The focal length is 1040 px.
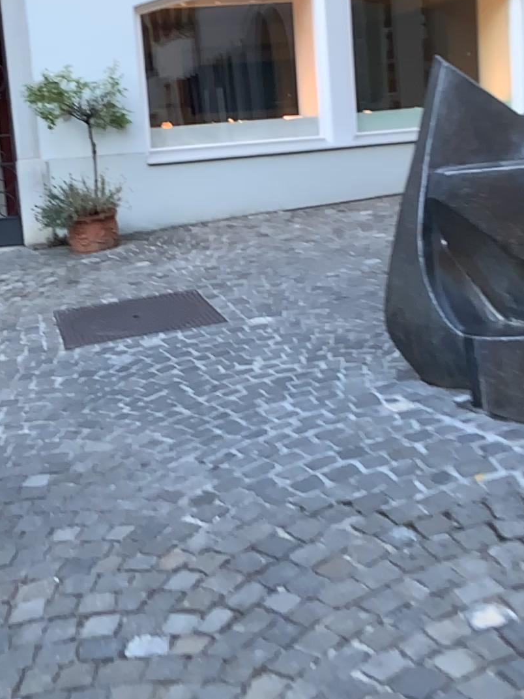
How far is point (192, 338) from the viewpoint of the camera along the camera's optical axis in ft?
16.2

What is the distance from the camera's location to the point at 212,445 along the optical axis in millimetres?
3610

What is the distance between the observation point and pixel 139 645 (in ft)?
8.17

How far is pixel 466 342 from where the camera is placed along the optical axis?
11.7ft

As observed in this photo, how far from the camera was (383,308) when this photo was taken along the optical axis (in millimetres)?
3937

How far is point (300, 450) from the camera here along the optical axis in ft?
11.3

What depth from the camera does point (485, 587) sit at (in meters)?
2.51

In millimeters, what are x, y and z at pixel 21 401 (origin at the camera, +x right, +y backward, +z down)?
(-996, -4314, 214)

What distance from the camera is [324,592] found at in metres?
2.59

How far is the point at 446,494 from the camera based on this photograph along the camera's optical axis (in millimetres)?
2966
